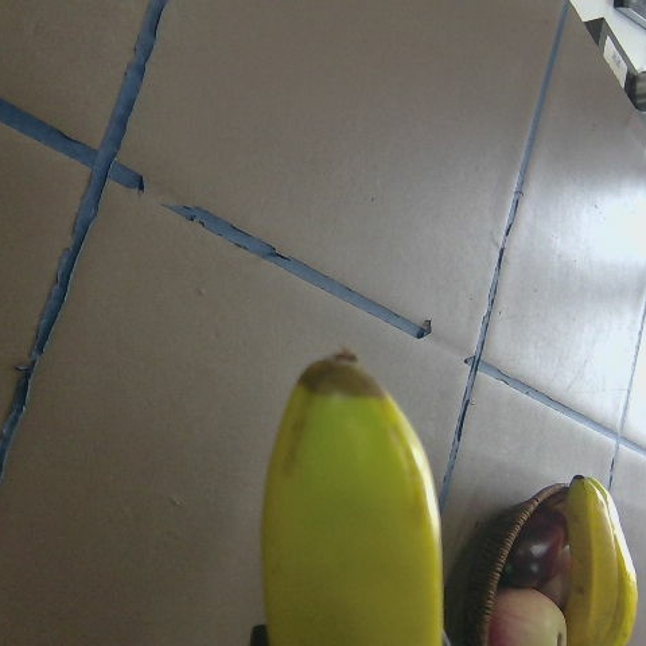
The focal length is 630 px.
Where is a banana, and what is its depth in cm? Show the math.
Pixel: (592, 599)
Endpoints: (572, 560), (617, 560)
Span in the image = 617 − 572 = 45 px
Physical span ≈ 4.3 cm
Depth = focal length × physical span / span in the image = 630 × 4.3 / 45 = 60.2 cm
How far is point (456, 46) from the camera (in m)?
0.53
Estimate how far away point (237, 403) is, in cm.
40.1
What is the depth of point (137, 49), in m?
0.33
